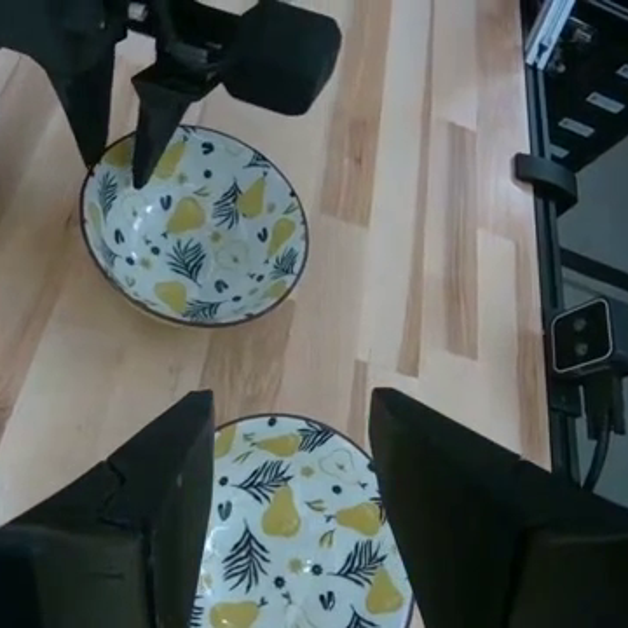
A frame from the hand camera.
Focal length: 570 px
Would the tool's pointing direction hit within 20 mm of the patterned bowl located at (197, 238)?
no
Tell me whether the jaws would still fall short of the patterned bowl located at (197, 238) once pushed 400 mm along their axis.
no
